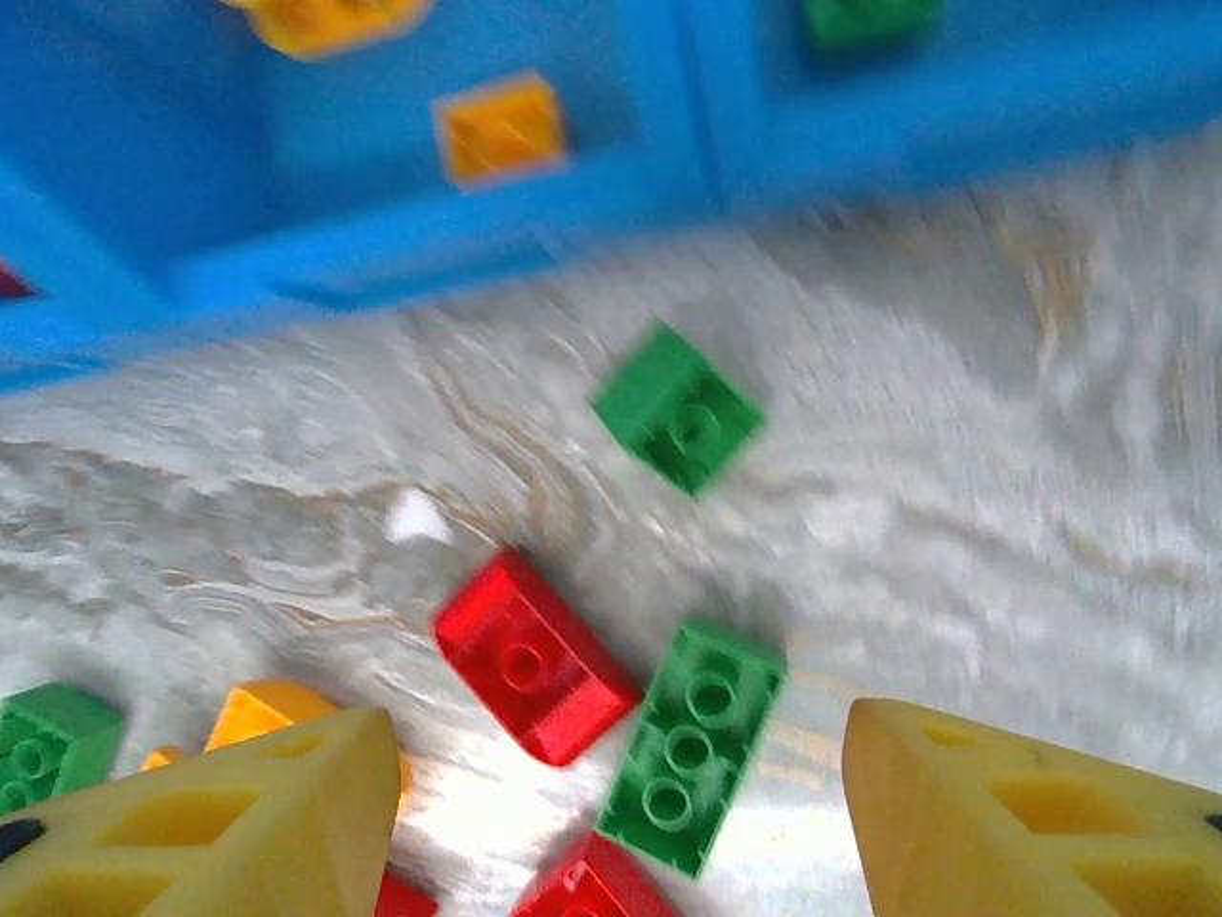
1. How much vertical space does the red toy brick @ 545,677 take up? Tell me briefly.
The red toy brick @ 545,677 stands 0.023 metres high.
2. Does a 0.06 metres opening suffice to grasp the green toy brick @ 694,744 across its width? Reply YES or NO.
YES
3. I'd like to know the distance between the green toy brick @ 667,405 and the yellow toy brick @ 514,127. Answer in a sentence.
The real-world distance between the green toy brick @ 667,405 and the yellow toy brick @ 514,127 is approximately 0.090 metres.
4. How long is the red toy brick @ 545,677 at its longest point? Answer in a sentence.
The longest measurement of the red toy brick @ 545,677 is around 0.057 metres.
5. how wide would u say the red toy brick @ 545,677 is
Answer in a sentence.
To fit around the red toy brick @ 545,677, the fingers should spread 0.036 metres.
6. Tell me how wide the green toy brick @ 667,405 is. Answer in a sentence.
A grasp on the green toy brick @ 667,405 requires a jaw opening of about 0.038 metres.
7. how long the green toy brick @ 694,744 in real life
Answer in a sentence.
In real life, the green toy brick @ 694,744 is about 0.065 metres long.
